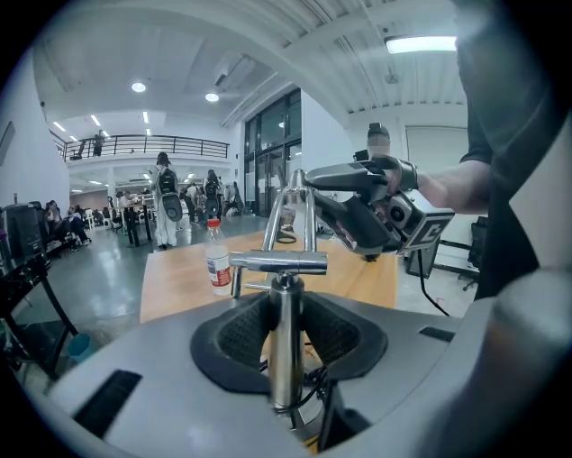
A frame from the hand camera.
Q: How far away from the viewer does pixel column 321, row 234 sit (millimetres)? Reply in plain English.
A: The estimated depth of pixel column 321, row 234 from the camera is 2924 millimetres.
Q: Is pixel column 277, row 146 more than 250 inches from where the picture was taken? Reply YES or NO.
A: NO.
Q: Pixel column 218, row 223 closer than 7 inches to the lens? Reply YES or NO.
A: NO.
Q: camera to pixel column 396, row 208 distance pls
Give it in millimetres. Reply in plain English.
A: Pixel column 396, row 208 lies at roughly 121 millimetres from the camera.
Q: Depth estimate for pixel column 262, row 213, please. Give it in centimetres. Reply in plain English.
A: Pixel column 262, row 213 has a depth from the camera of 537.7 centimetres.
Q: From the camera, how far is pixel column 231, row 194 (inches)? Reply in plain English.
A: Pixel column 231, row 194 appears at a camera distance of 216.1 inches.
